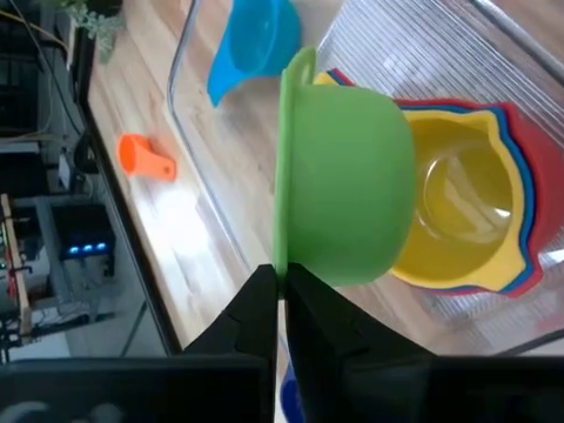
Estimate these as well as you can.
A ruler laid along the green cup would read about 6.0 centimeters.
